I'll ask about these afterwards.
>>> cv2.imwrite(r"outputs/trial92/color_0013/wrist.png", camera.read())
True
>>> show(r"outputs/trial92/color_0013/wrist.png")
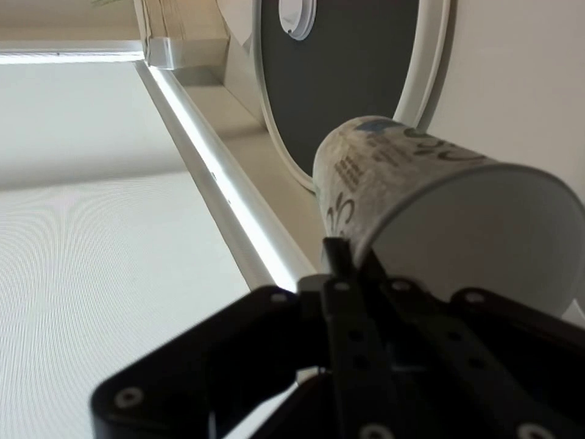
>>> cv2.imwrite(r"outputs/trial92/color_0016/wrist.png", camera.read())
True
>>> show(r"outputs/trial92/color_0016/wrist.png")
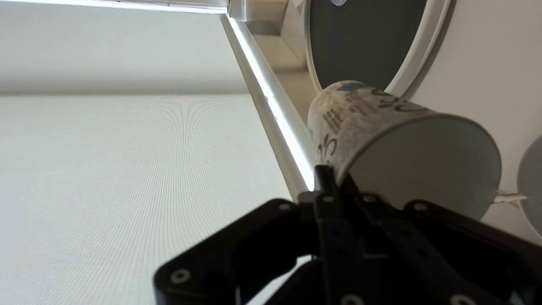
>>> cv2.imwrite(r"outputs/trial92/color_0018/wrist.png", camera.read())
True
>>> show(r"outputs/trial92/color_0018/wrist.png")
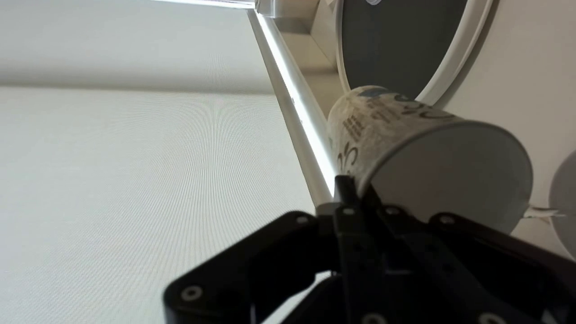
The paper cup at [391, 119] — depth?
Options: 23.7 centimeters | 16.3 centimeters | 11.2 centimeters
16.3 centimeters
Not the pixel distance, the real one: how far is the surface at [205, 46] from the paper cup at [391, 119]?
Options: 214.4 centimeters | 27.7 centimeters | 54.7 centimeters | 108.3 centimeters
108.3 centimeters
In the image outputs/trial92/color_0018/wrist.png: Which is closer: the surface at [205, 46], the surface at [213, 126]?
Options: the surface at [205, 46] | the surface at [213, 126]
the surface at [213, 126]
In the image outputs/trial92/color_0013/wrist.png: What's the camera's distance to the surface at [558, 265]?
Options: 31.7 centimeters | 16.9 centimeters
16.9 centimeters
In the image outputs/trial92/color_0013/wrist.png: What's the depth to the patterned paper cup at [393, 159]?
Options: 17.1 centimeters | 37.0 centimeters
17.1 centimeters
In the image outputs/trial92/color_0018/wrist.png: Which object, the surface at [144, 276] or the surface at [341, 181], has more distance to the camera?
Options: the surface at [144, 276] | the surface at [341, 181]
the surface at [144, 276]
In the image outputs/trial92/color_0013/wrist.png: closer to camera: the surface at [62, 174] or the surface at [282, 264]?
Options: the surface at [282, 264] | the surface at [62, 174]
the surface at [282, 264]
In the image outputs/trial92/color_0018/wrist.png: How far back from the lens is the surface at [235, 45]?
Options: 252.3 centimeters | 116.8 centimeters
116.8 centimeters
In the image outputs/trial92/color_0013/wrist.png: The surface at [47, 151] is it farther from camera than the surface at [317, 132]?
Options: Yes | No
Yes
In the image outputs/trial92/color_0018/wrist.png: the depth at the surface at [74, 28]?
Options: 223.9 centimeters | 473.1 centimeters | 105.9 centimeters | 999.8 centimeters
105.9 centimeters
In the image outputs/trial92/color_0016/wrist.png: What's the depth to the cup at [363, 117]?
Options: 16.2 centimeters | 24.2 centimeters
16.2 centimeters
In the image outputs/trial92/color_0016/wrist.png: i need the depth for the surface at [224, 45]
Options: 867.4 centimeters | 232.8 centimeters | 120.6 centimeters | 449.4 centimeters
120.6 centimeters
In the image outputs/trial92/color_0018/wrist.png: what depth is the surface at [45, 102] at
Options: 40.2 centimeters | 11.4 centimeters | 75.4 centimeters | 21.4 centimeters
75.4 centimeters
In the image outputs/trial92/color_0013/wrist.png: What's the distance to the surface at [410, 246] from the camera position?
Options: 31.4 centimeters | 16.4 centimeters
16.4 centimeters
